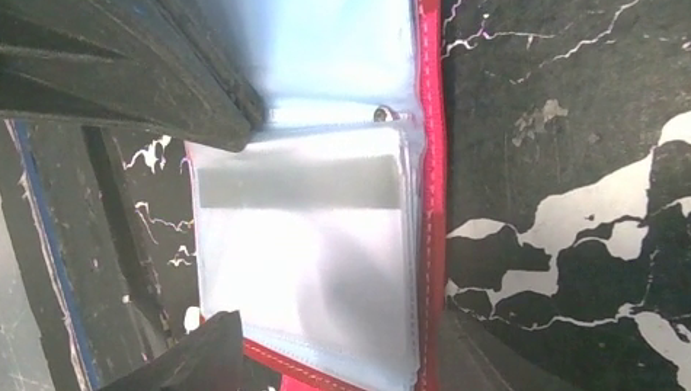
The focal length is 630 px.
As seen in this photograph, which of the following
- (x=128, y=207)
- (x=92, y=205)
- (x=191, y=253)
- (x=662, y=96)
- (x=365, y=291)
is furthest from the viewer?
(x=92, y=205)

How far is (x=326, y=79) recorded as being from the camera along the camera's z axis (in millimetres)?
160

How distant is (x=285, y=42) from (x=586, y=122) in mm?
81

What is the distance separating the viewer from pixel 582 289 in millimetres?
128

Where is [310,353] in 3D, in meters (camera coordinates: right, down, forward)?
(-0.010, 0.045, 0.176)

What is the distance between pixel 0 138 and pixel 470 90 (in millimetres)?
298

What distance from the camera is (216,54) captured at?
6.65 inches

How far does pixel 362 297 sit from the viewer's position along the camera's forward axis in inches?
6.28

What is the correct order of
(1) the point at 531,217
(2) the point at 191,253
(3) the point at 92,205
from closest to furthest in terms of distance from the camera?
(1) the point at 531,217
(2) the point at 191,253
(3) the point at 92,205

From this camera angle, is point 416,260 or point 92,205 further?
point 92,205

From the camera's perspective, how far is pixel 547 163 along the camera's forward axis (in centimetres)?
13.0

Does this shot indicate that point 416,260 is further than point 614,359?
Yes

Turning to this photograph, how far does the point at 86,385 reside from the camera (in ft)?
1.05

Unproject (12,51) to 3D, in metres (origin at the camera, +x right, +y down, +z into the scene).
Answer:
(-0.080, -0.034, 0.153)

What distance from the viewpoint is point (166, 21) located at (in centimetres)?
15.7

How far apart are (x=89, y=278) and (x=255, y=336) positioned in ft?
0.49

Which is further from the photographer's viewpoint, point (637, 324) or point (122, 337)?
point (122, 337)

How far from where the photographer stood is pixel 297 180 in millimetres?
172

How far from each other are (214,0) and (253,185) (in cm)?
5.4

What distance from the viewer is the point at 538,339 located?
0.14 metres

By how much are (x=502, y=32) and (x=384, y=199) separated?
0.04 m

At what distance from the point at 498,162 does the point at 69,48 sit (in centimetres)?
10.6

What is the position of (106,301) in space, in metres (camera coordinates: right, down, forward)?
(-0.114, 0.051, 0.298)
